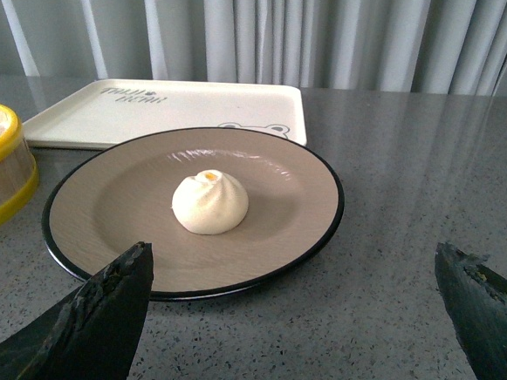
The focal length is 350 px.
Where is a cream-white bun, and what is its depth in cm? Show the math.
Position in the image: (209, 201)
Edge pixels: (175, 216), (245, 189)
Size in the image = sqrt((245 - 175)^2 + (216 - 189)^2) = 75 px
Physical size: about 5.8 cm
Distance from the camera = focal length * physical size / size in the image = 350 * 5.8 / 75 = 27.1 cm
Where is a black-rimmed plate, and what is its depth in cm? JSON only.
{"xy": [111, 198], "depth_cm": 28.7}
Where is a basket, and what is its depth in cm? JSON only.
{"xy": [1, 176], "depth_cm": 30.2}
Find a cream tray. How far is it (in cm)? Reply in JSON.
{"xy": [167, 110], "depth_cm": 55.9}
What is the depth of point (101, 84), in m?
0.652
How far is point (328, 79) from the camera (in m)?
0.717
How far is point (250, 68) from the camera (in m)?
0.687
